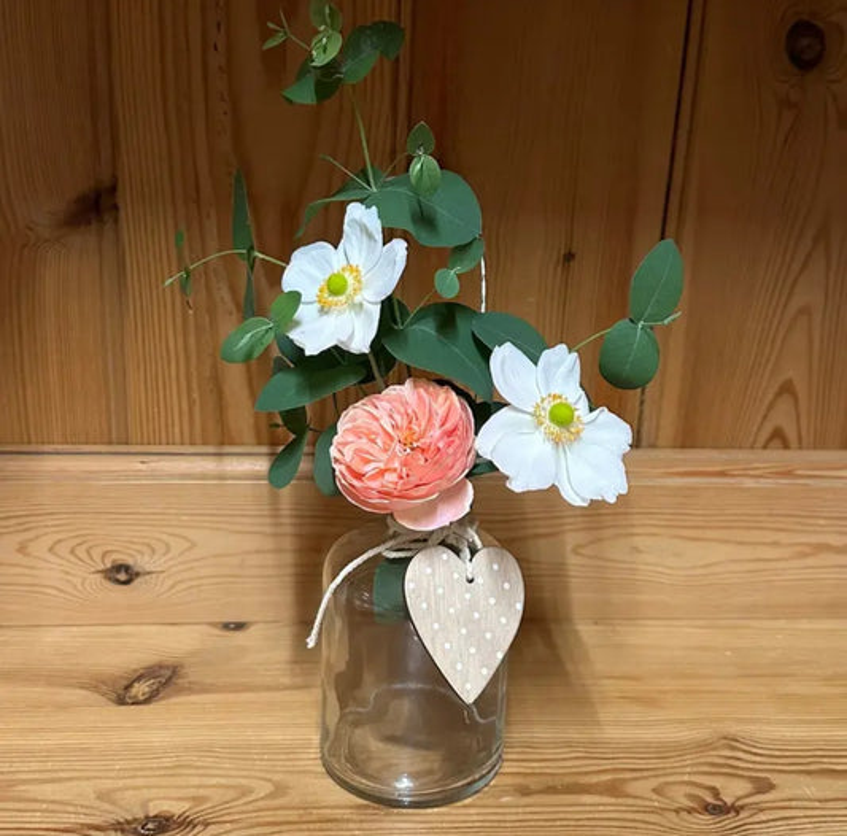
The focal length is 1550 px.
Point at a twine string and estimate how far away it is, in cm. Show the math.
Pixel: (404, 550)
Edge pixels: (315, 614), (474, 523)
Apparent span = √((474 - 315)² + (614 - 523)²) = 183 px
Physical span ≈ 8.4 cm
Depth = focal length · physical span / apparent span = 1550 · 8.4 / 183 = 71.1 cm
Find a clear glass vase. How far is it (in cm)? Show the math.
Pixel: (398, 696)
Edge pixels: (334, 544), (442, 801)
Apparent span = √((442 - 334)² + (801 - 544)²) = 279 px
Physical span ≈ 13.6 cm
Depth = focal length · physical span / apparent span = 1550 · 13.6 / 279 = 75.6 cm
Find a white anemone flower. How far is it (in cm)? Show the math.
Pixel: (553, 429)
Edge pixels: (493, 352), (611, 501)
Apparent span = √((611 - 493)² + (501 - 352)²) = 190 px
Physical span ≈ 8.1 cm
Depth = focal length · physical span / apparent span = 1550 · 8.1 / 190 = 66.1 cm
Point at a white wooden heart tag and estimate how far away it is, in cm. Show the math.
Pixel: (464, 612)
Edge pixels: (453, 552), (475, 698)
Apparent span = √((475 - 453)² + (698 - 552)²) = 148 px
Physical span ≈ 6.6 cm
Depth = focal length · physical span / apparent span = 1550 · 6.6 / 148 = 69.1 cm
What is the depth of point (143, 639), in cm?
86.0
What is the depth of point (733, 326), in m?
0.875
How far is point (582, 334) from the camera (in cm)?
86.5
